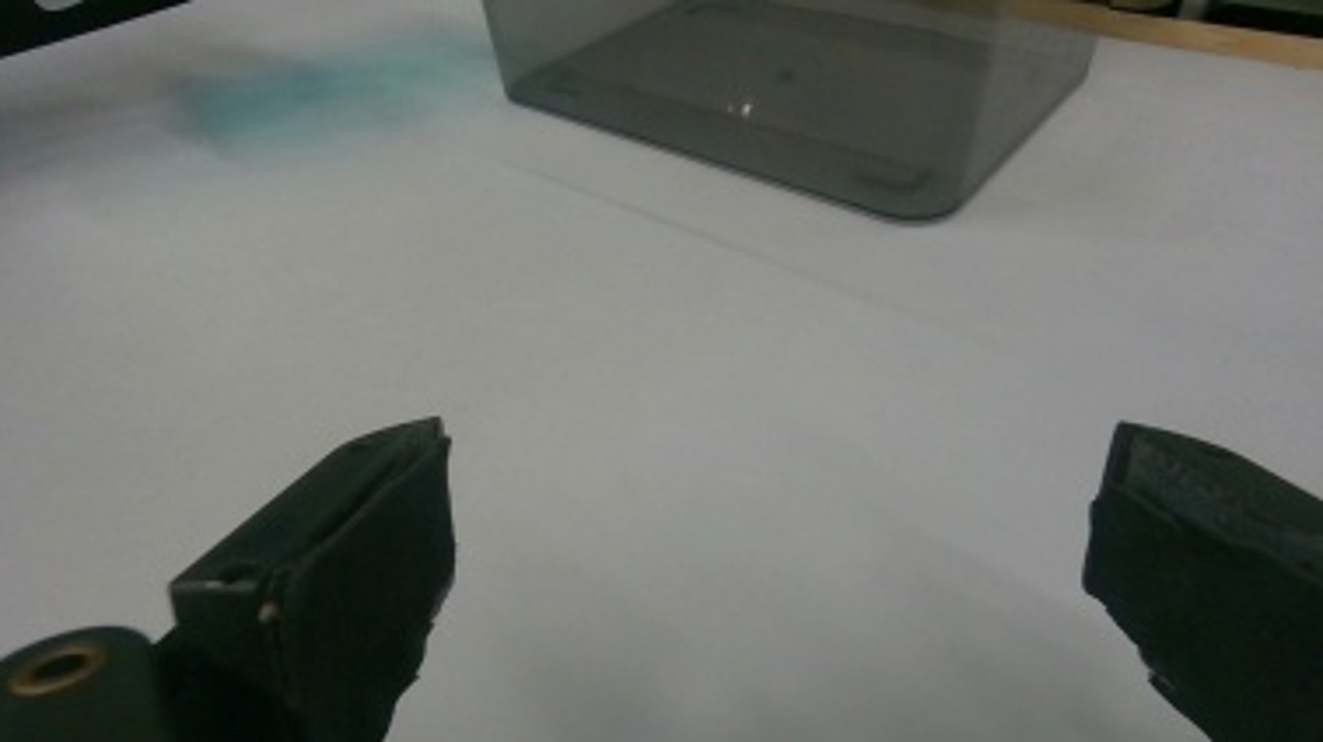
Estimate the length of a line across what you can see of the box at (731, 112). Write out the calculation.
Actual size ≈ 20.6 cm
Opposite edges: (551, 112), (1051, 112)
Size in pixels = 1051 − 551 = 500 px
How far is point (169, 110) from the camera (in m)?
0.376
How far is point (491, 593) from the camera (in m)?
0.172
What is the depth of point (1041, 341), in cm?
21.6
